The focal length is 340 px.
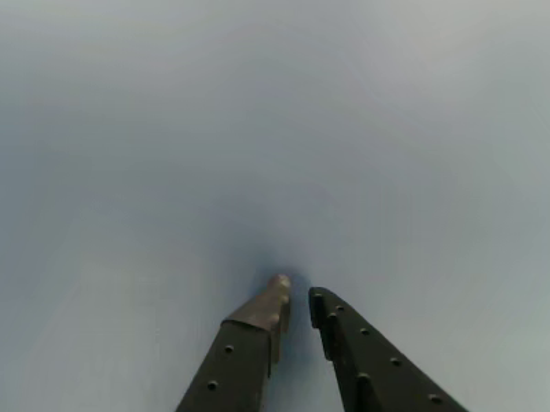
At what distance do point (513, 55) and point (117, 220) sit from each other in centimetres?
16.7

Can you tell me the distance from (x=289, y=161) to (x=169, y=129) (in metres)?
0.05

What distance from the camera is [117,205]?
0.12m

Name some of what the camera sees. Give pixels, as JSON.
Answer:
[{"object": "table", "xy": [296, 300]}]

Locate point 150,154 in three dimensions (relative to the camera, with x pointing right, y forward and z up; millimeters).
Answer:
(-47, 123, 19)

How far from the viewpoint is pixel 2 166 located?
0.12 m

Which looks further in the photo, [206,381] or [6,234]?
[6,234]

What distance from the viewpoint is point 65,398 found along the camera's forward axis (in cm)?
12.4

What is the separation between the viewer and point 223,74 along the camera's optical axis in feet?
0.41

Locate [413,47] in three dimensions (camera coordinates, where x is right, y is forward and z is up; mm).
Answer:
(55, 133, 63)

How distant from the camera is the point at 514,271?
0.14 m

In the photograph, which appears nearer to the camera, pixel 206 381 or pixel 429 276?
pixel 206 381

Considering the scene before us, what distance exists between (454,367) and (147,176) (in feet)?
0.43

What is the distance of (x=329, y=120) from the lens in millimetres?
130

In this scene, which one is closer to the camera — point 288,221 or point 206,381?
point 206,381

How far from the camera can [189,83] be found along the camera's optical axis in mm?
124

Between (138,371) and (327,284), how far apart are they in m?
0.07

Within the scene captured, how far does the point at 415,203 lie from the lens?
134mm
